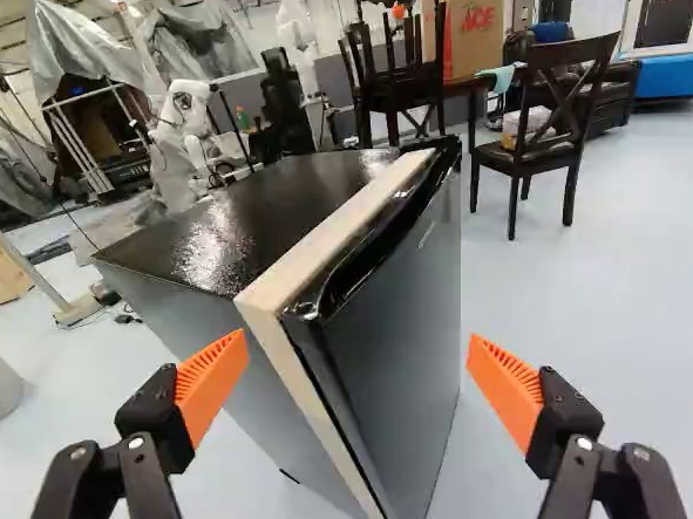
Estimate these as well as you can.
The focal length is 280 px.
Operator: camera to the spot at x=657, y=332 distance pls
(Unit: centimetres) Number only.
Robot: 91.2
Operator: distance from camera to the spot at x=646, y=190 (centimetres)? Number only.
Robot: 167.3
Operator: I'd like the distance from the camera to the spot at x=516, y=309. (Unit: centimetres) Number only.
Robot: 114.4
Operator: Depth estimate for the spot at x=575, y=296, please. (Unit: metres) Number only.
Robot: 1.132
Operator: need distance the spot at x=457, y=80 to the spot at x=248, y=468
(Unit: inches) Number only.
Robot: 108.6
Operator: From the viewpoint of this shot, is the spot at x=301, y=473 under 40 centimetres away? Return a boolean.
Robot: false
